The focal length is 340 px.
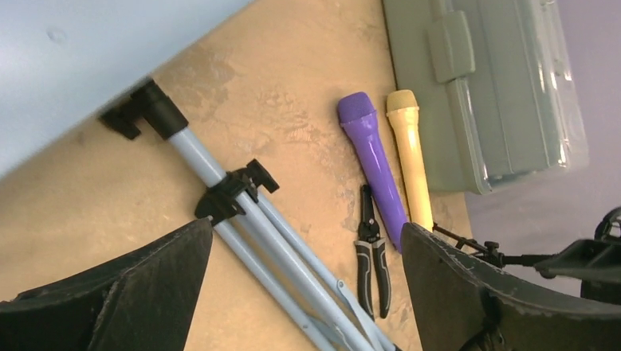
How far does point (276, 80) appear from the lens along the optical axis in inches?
15.65

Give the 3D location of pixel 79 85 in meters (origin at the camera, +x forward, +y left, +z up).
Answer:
(0.203, 0.135, 0.053)

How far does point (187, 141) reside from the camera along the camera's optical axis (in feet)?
0.912

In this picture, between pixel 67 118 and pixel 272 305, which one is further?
pixel 272 305

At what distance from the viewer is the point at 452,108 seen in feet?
1.586

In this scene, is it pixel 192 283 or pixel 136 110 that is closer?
pixel 192 283

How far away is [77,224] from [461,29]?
49.0 cm

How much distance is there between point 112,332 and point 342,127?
39.1 cm

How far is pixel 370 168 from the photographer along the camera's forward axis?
0.456 meters

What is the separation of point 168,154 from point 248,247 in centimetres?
11.1

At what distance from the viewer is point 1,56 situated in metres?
0.191

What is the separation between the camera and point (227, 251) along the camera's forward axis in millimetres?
325

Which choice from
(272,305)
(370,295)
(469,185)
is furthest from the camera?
(469,185)

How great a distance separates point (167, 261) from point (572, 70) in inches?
28.22

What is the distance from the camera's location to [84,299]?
0.232 feet

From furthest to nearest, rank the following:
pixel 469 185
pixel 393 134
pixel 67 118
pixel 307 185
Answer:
pixel 393 134 → pixel 469 185 → pixel 307 185 → pixel 67 118

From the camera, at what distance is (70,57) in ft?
0.670

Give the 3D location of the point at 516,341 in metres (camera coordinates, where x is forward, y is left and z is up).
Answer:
(0.061, -0.037, -0.030)

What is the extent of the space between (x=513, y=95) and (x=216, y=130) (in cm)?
37.6

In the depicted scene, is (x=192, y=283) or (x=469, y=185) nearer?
(x=192, y=283)

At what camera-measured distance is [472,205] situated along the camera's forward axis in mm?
730

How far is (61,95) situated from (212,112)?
0.479 ft

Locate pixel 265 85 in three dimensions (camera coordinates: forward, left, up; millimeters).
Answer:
(385, 50, 101)
